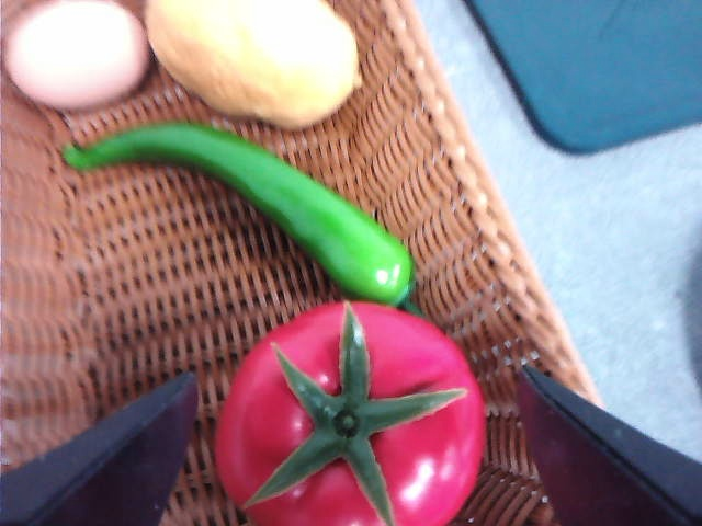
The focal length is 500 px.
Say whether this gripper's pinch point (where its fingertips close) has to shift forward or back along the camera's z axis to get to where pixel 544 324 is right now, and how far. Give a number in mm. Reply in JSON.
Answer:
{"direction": "forward", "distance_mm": 39}

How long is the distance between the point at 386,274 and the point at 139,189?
124mm

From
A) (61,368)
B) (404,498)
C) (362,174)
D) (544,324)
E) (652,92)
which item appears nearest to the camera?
(404,498)

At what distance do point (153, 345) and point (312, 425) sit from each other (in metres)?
0.10

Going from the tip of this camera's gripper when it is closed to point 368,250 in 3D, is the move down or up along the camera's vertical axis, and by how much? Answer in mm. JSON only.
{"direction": "up", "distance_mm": 35}

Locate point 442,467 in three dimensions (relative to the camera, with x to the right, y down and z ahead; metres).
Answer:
(0.022, 0.054, 0.133)

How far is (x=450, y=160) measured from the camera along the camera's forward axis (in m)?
0.19

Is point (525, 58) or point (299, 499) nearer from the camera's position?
point (299, 499)

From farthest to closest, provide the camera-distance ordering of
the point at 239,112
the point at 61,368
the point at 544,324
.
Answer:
the point at 239,112
the point at 61,368
the point at 544,324

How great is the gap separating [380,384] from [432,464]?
25mm

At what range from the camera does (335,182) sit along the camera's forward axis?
0.24 m

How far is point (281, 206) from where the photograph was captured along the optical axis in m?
0.20

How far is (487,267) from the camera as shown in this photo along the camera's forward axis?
174 mm

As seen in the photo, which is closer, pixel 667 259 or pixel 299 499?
pixel 299 499

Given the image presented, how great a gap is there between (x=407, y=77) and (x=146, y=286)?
140 mm

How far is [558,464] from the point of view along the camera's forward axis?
0.10 m

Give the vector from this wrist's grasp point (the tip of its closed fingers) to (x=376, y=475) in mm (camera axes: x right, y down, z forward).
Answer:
(3, 24, 4)

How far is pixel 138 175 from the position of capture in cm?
23.1

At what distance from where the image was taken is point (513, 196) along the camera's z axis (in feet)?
0.82

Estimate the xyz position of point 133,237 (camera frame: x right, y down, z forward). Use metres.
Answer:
(-0.100, -0.012, 0.221)

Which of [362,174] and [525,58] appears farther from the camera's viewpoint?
[525,58]

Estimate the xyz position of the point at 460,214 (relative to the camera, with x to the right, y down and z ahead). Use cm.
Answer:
(3.7, -1.8, 18.3)

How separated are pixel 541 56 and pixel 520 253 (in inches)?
6.23

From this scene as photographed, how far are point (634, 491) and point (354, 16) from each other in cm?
21.1

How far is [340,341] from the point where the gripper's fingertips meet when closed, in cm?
2.0

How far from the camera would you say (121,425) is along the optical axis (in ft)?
0.31

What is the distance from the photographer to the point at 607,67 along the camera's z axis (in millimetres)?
275
